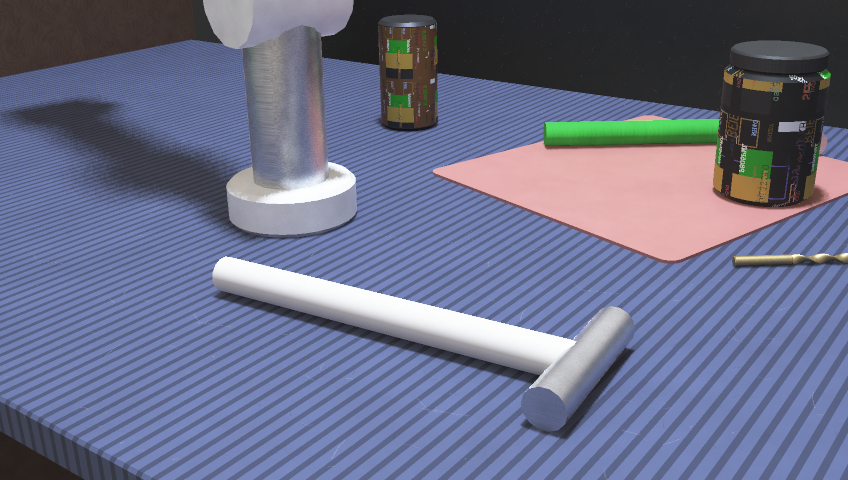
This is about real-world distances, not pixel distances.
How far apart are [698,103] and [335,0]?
741 mm

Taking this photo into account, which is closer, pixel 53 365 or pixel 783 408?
pixel 783 408

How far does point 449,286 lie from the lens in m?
0.68

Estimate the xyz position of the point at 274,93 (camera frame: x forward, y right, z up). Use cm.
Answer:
(74.7, -11.9, 11.7)

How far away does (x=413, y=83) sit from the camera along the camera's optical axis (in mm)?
1043

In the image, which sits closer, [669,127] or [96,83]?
[669,127]

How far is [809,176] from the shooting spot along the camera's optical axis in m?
0.80

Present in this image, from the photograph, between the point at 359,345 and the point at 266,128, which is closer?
the point at 359,345

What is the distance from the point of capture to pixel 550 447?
49.1 cm

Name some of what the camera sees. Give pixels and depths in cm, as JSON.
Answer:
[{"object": "can", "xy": [408, 72], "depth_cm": 103.8}, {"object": "hammer", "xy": [452, 333], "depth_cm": 57.2}]

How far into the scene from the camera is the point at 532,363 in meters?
0.55

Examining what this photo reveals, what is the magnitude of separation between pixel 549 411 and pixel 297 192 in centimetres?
34.5

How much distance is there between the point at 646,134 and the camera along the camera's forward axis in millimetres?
977

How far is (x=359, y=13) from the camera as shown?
1.63 m

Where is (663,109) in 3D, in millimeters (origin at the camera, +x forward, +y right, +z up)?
(1140, 291, 159)

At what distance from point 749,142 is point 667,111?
13.59 inches

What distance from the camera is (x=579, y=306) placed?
0.65 meters

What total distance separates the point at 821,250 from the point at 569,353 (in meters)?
0.31
